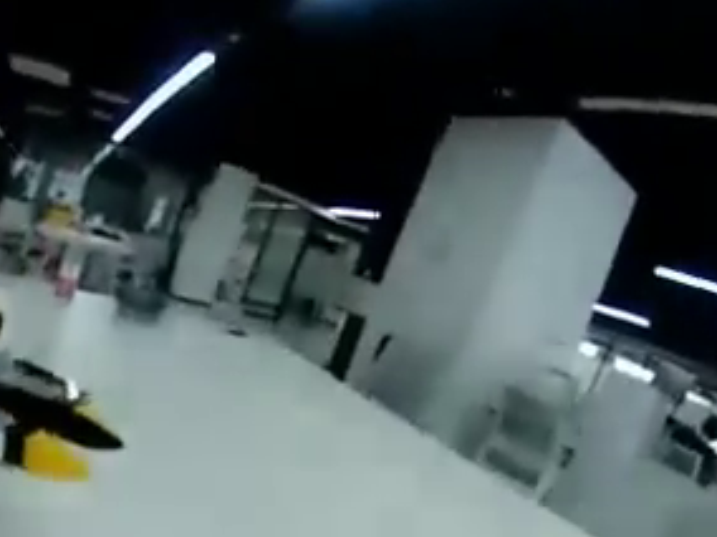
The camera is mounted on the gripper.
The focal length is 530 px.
(1) Estimate the true distance between the surface at <453, 1> and the surface at <16, 399>. Use meters.
Solution: 2.94 m
(2) Tell which is farther away: the surface at <349, 371> or the surface at <289, 250>.
Solution: The surface at <289, 250>
(3) Compared with the surface at <109, 480>, is the surface at <453, 1> closer to the camera? (yes/no)
Solution: No
(4) please estimate depth for the surface at <581, 268>
Use meters.
Solution: 3.28 m
